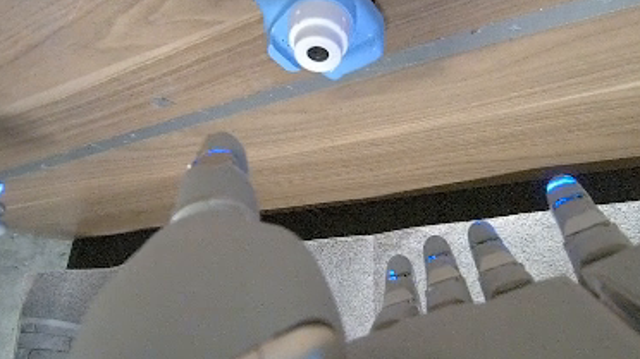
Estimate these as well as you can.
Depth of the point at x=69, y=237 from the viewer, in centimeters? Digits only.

83.7

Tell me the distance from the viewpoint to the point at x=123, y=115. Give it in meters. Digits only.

0.394

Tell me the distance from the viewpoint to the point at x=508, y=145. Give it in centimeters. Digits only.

39.6

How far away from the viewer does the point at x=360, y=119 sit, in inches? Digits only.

14.6

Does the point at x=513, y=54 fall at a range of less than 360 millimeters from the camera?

yes

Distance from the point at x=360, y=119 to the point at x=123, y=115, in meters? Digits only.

0.234

